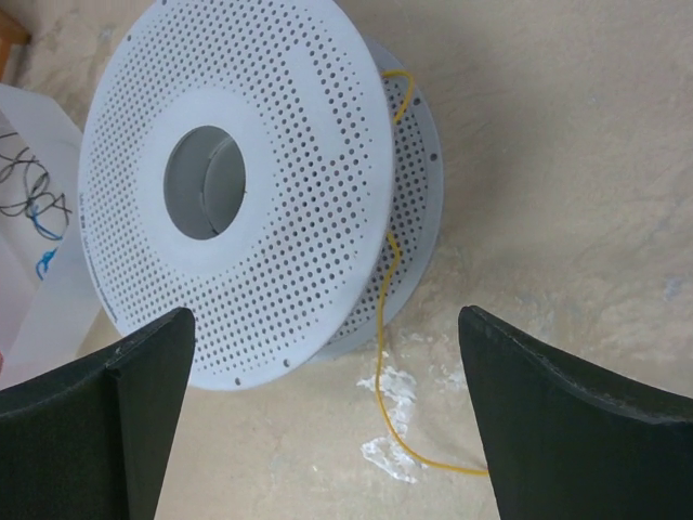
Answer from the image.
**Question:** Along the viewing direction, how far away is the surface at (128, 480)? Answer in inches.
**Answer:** About 3.8 inches

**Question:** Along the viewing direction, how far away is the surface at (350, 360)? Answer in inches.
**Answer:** About 10.3 inches

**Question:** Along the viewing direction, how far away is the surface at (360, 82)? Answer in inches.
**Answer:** About 7.2 inches

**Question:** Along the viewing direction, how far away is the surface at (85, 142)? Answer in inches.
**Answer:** About 10.4 inches

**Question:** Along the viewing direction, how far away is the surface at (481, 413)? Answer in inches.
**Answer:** About 5.1 inches

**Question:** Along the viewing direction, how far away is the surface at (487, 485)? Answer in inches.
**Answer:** About 8.9 inches

